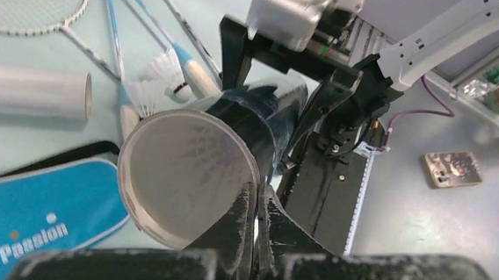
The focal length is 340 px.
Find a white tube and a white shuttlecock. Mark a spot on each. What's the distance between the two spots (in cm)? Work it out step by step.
White tube: pixel (9, 89), depth ~ 42.4 cm
White shuttlecock: pixel (165, 68), depth ~ 52.9 cm
Difference across the image ~ 17.5 cm
Depth difference = 52.9 - 42.4 = 10.5 cm
Distance = sqrt(difference across the image**2 + depth difference**2) = sqrt(17.5**2 + 10.5**2) = 20.4 cm
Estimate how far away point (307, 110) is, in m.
0.302
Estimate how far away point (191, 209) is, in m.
0.168
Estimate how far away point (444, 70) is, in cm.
85.0
